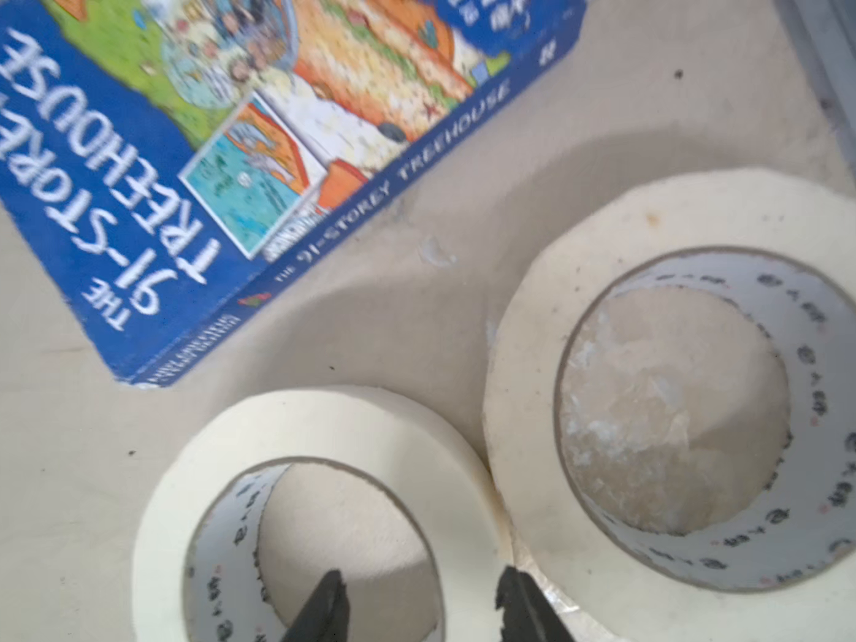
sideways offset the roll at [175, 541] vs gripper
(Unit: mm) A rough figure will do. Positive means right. -75
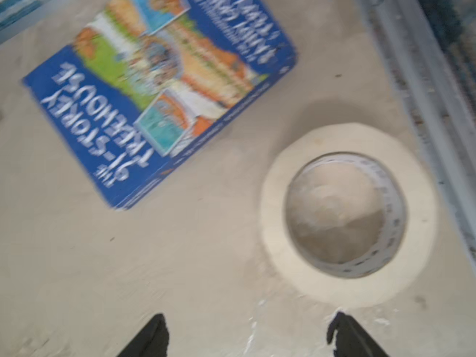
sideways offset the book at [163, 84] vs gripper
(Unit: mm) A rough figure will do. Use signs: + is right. -75
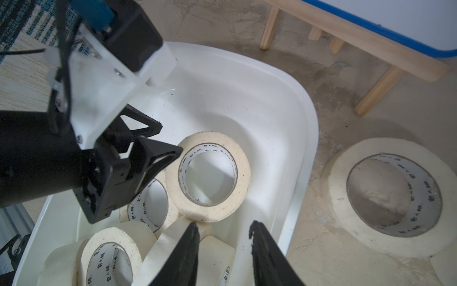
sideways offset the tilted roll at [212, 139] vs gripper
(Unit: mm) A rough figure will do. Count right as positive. -20
